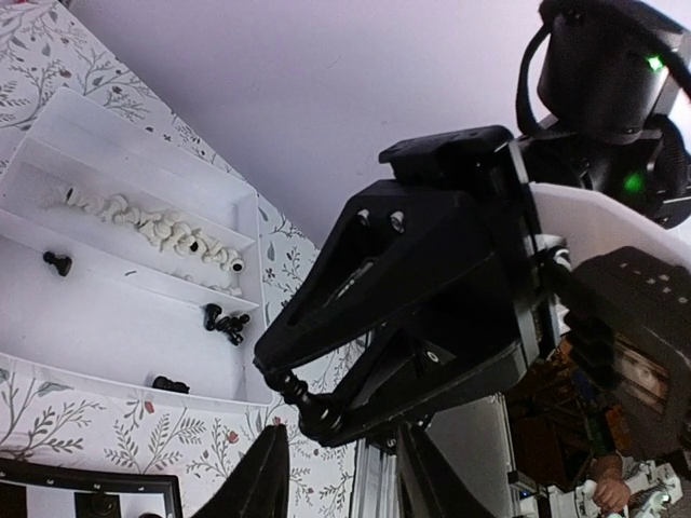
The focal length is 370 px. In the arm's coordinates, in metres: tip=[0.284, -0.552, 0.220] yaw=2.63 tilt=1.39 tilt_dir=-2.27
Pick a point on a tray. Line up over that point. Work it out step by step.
Tray: pixel (129, 313)
Where the gripper would land: (343, 440)
Error right in the image ≈ -0.040 m
Error up in the image ≈ 0.133 m
Image right, in the arm's axes = (cos(yaw), sin(yaw)) = (cos(2.63), sin(2.63)) = (-0.872, 0.490)
Image up, in the arm's axes = (-sin(yaw), cos(yaw)) = (-0.490, -0.872)
Move = error right × image right + error up × image up = -0.040 × (-0.872, 0.490) + 0.133 × (-0.490, -0.872) = (-0.030, -0.136) m
Target = tip + move = (0.284, -0.552) + (-0.030, -0.136) = (0.254, -0.688) m
Length of the move = √((-0.030)² + (-0.136)²) = 0.139 m
Lined up to begin with (within 0.02 m)? 0.139 ≥ 0.02, so no
